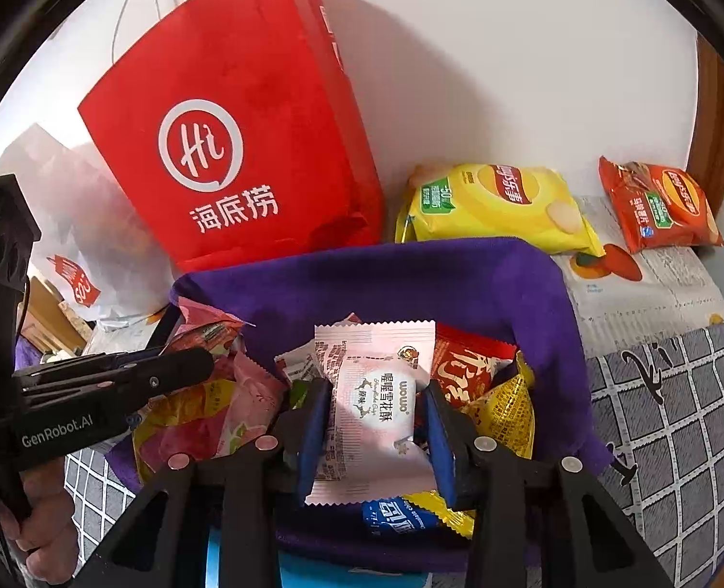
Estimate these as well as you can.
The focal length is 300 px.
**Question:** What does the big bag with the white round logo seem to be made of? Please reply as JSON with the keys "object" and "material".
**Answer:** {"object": "big bag with white round logo", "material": "paper"}

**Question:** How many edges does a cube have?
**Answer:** Twelve

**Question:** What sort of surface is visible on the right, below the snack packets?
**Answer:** A grey checked cloth

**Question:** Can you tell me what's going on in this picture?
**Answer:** A black gripper is holding a pale pink wrapped snack over a purple-lined basket of other packaged snacks, with a big red bag and more snack packets behind it.

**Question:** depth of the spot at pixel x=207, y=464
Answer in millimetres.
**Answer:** about 67 mm

